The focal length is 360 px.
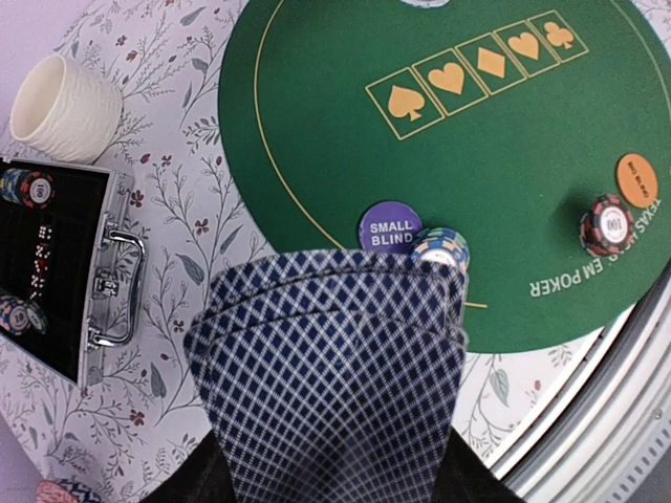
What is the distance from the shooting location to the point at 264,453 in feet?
0.200

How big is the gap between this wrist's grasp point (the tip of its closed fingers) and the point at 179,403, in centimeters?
24.1

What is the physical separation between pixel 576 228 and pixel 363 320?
25.8cm

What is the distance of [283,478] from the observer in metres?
0.064

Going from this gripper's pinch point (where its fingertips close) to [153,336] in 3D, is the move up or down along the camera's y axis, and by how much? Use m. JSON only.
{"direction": "down", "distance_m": 0.028}

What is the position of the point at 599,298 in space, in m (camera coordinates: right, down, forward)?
(0.214, 0.041, 0.231)

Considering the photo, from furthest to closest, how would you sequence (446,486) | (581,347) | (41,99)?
(41,99)
(581,347)
(446,486)

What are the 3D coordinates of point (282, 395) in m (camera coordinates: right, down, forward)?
(-0.009, 0.027, 0.062)

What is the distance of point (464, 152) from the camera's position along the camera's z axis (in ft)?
0.845

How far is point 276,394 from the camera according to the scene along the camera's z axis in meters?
0.061

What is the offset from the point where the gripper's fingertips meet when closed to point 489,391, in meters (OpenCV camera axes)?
(0.119, 0.059, 0.147)

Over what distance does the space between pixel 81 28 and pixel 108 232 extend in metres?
0.331

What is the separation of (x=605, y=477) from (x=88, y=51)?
2.398ft

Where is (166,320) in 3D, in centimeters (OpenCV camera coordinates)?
(-14.4, 6.4, 28.2)

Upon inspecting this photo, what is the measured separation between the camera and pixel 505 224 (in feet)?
0.816

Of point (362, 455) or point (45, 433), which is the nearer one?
point (362, 455)

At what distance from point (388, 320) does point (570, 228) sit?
25.2cm

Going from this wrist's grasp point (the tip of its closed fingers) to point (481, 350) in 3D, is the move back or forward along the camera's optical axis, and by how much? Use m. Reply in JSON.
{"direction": "forward", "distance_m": 0.149}

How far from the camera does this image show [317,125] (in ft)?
0.905

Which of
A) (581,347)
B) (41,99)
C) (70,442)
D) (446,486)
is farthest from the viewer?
(70,442)

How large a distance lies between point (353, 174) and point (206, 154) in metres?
0.130

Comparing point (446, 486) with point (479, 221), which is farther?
point (479, 221)

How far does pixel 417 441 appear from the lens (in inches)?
2.48

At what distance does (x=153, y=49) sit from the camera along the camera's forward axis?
0.314 m

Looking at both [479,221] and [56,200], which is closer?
[479,221]

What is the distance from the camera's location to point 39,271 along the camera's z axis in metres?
0.289

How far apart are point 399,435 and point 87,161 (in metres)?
0.377
